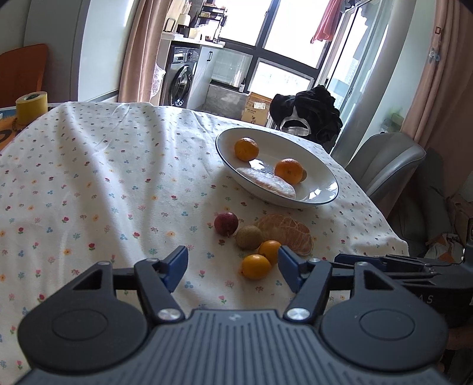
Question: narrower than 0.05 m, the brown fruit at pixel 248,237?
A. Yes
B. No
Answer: A.

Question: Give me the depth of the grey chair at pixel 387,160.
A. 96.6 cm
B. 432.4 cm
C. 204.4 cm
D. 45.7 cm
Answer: A.

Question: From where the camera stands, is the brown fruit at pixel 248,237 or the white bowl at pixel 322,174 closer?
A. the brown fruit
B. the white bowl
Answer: A.

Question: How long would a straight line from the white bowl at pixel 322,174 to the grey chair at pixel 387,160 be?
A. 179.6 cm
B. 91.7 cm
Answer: B.

